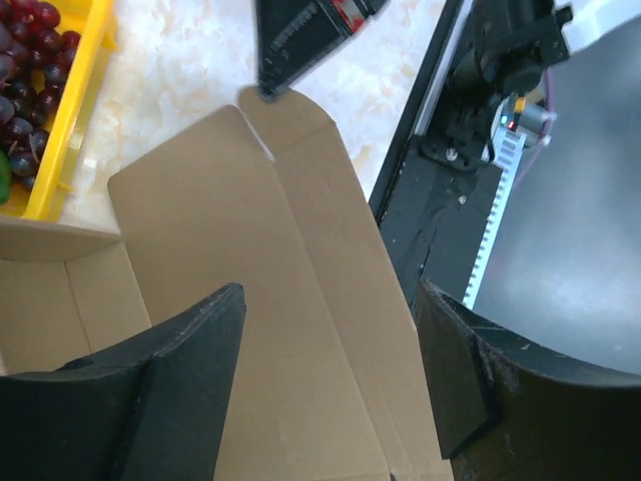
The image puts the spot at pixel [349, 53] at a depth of 43.9cm.
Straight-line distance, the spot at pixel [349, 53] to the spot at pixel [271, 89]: 22.8cm.
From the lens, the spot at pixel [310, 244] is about 27.2cm away.
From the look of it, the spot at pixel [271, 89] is 25.1cm from the camera.
